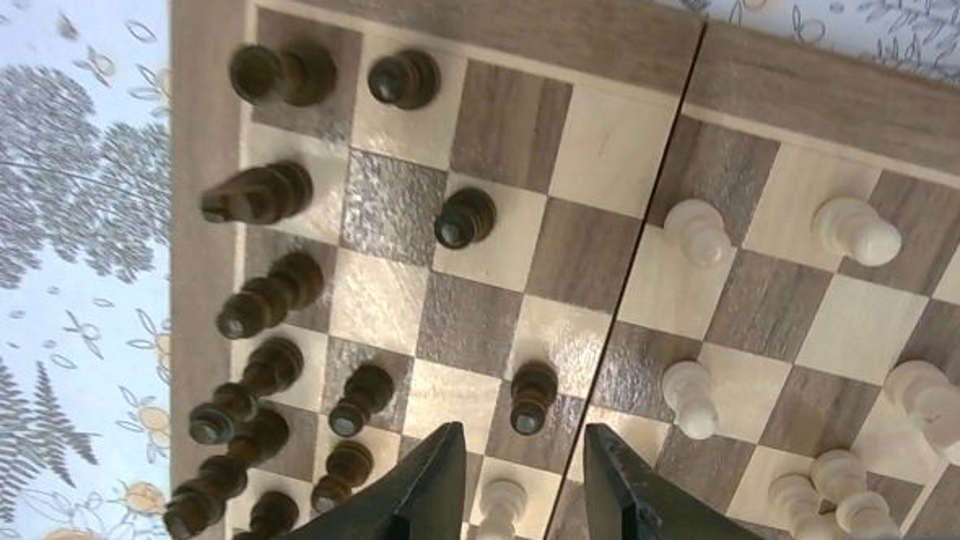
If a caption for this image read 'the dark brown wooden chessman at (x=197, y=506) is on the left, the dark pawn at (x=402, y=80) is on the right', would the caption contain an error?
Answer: no
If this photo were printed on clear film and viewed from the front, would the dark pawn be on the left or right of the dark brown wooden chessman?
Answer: right
